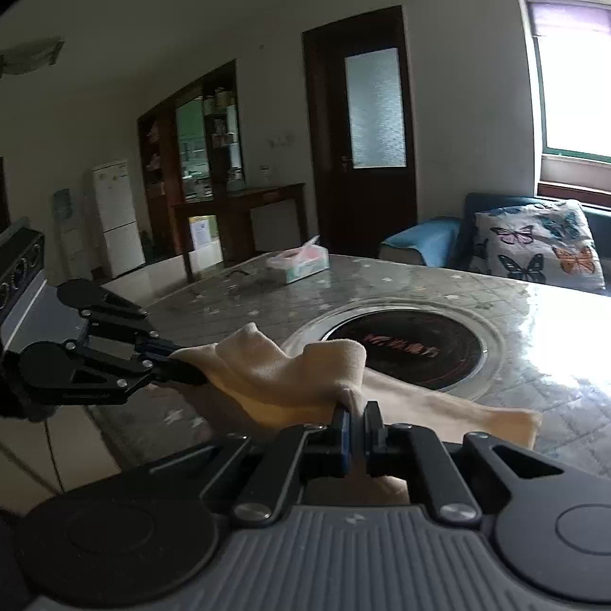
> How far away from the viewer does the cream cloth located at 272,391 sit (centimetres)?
18.3 cm
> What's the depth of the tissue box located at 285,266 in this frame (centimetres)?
73.9 cm
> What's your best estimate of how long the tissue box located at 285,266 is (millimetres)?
148 mm
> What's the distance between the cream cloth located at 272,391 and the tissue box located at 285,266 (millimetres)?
590 mm
